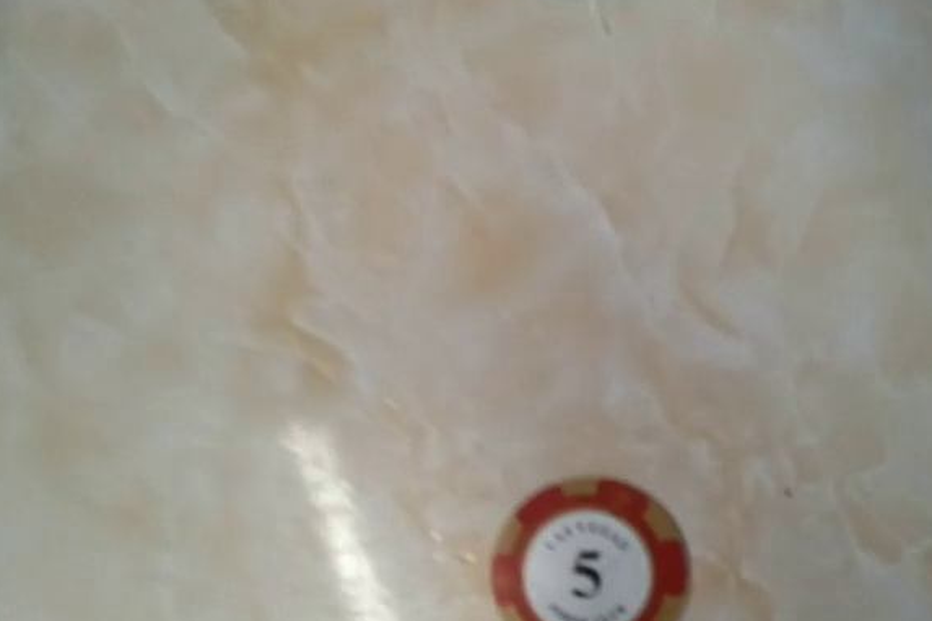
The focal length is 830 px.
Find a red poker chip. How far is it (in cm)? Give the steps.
Position in the image: (592, 568)
Endpoints: (492, 574), (688, 574)
Size in the image = 688 - 492 = 196 px
Physical size ~ 4.1 cm
Distance = focal length * physical size / size in the image = 830 * 4.1 / 196 = 17.4 cm
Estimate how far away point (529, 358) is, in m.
0.183
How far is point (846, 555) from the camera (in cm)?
15.7
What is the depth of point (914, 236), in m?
0.169
